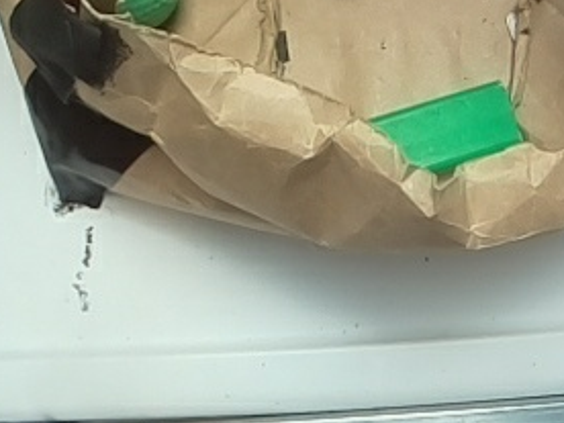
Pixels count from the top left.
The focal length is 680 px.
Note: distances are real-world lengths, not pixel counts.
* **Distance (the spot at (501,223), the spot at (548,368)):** 5.2 in.
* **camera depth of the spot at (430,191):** 6.7 in.
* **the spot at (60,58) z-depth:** 7.5 in.
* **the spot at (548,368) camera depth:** 10.9 in.
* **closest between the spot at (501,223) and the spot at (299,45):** The spot at (501,223).
